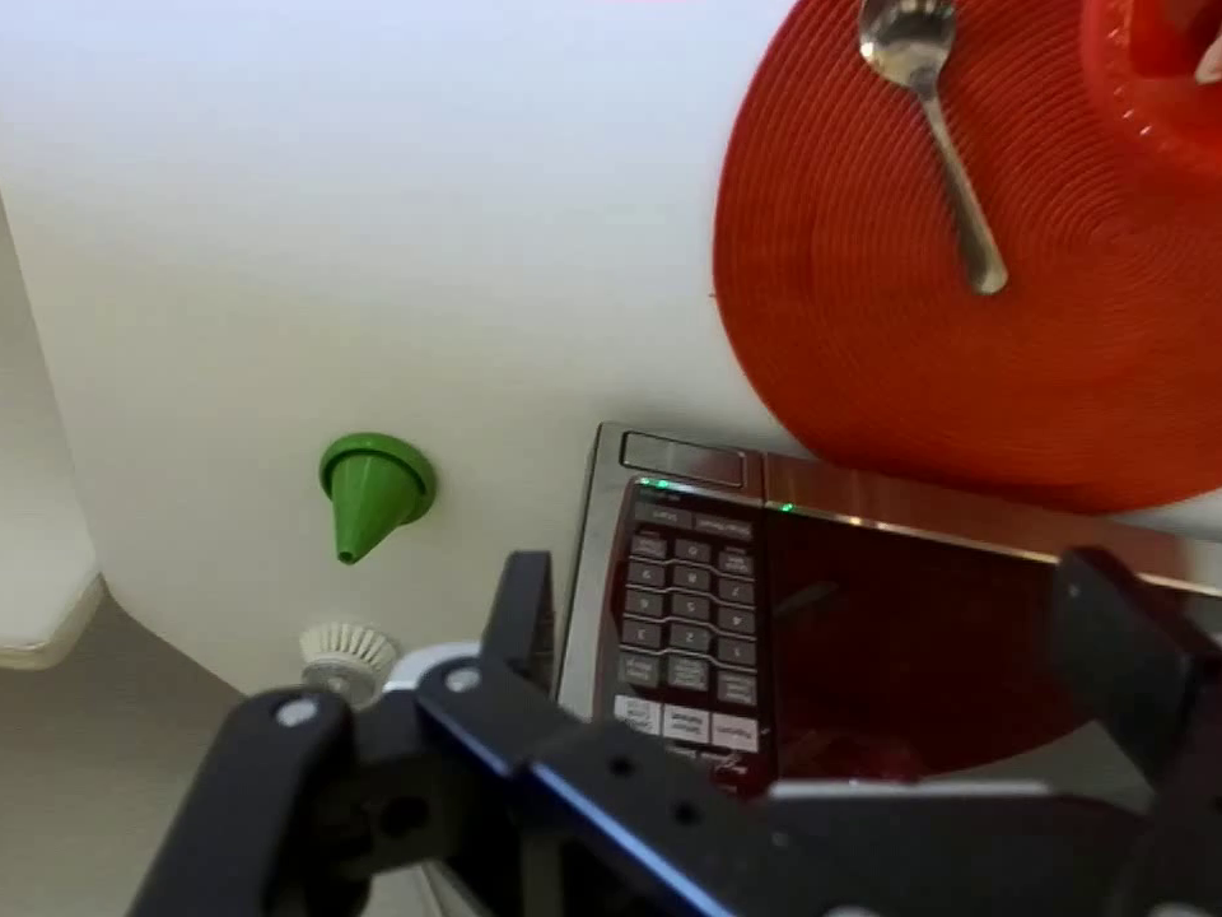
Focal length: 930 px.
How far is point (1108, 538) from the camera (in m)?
0.505
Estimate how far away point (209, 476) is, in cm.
58.3
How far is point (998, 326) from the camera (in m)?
0.462
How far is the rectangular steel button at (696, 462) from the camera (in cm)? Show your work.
True span ≈ 6.6 cm
Opposite edges: (621, 448), (746, 472)
Apparent span = √((746 − 621)² + (472 − 448)²) = 127 px
Depth = focal length × true span ÷ apparent span = 930 × 6.6 ÷ 127 = 48.3 cm
